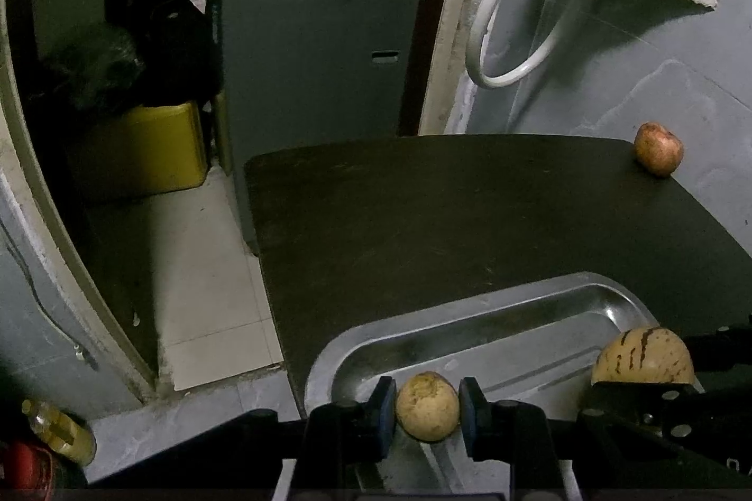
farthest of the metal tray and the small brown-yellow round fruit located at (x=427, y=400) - The metal tray
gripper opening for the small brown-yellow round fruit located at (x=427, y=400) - 2.7 centimetres
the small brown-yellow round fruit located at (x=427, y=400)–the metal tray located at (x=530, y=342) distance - 8.7 centimetres
